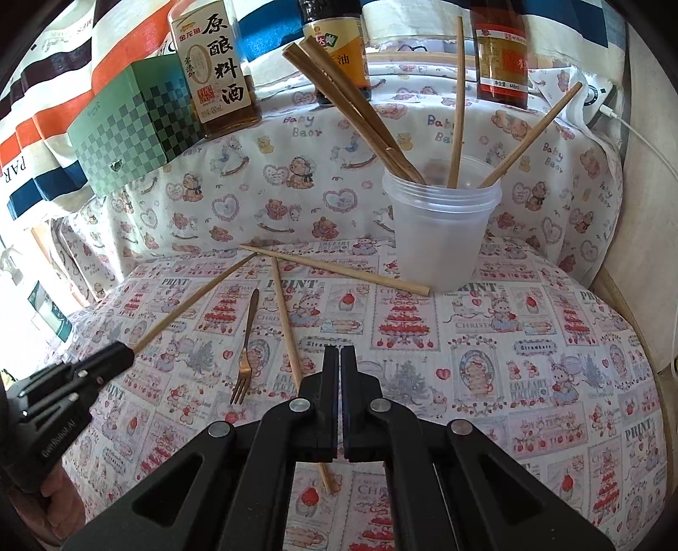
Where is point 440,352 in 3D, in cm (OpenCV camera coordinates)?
(7.6, 5.0, 18.2)

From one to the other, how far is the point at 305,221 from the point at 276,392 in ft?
0.605

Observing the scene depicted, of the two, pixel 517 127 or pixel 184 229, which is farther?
pixel 184 229

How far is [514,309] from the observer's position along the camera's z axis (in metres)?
0.194

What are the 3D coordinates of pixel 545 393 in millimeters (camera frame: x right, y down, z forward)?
(153, 80, 135)

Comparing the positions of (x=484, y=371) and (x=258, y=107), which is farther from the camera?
(x=258, y=107)

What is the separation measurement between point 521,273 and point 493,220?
0.230ft

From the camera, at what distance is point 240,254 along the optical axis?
312 mm

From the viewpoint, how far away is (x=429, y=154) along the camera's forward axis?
21.1 cm

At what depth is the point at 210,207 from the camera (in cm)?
27.2

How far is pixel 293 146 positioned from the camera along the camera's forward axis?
0.723 feet

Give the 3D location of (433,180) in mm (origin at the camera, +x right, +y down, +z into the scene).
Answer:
(92, -103, 228)

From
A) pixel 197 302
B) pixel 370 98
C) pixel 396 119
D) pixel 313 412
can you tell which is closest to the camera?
pixel 313 412

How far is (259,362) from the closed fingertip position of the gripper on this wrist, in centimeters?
9.9

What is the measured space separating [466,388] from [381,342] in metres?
0.075

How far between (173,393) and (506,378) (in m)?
0.273

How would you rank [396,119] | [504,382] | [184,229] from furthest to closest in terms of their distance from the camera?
[184,229] → [396,119] → [504,382]

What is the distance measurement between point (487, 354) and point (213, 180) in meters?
0.315

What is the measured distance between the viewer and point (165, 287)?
0.964 ft

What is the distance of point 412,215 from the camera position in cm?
17.7

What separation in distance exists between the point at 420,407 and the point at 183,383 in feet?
0.643

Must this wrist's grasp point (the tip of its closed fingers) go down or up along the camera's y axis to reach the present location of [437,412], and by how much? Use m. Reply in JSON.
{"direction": "down", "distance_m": 0.048}

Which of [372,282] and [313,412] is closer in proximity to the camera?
[313,412]

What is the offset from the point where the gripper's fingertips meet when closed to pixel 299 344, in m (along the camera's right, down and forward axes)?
(-0.033, 0.011, 0.077)

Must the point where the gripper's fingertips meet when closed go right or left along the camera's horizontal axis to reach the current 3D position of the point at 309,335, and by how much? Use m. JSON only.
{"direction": "left", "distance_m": 0.026}

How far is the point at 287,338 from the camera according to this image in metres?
0.203

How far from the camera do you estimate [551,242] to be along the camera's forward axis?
0.759 feet
